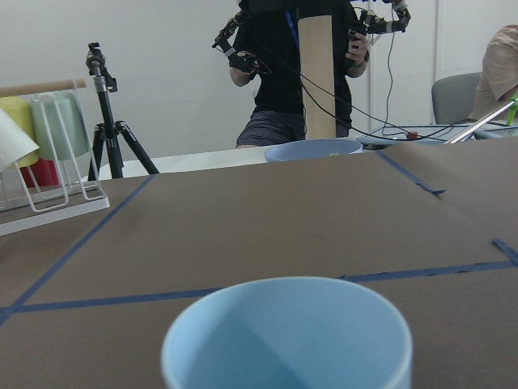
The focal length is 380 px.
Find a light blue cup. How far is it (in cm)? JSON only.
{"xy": [301, 332], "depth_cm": 19.0}
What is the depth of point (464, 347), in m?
0.213
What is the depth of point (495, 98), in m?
1.400
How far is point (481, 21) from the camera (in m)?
2.330
